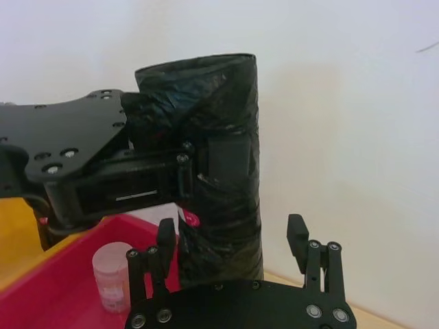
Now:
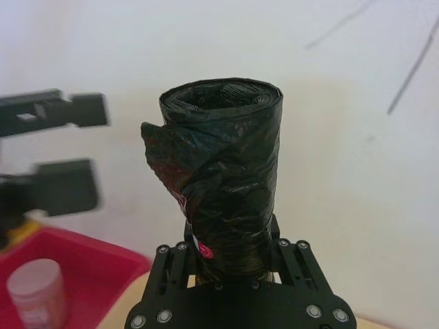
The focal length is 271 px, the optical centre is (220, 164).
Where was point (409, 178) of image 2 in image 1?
out of view
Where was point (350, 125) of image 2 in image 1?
out of view
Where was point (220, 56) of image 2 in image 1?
[318, 60]
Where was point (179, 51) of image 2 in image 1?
[275, 53]
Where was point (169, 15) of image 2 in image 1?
[270, 17]
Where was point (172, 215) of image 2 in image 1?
hidden
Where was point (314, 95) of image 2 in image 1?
[420, 105]
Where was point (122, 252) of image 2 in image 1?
hidden
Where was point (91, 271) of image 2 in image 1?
hidden
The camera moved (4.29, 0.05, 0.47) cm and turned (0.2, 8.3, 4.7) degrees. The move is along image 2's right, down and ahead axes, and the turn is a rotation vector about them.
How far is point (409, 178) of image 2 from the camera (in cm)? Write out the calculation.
Same point in image 1: out of view, so can't triangulate
Depth ≈ 23.3 cm
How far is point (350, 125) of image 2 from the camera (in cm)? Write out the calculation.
Same point in image 1: out of view, so can't triangulate
Depth ≈ 22.9 cm
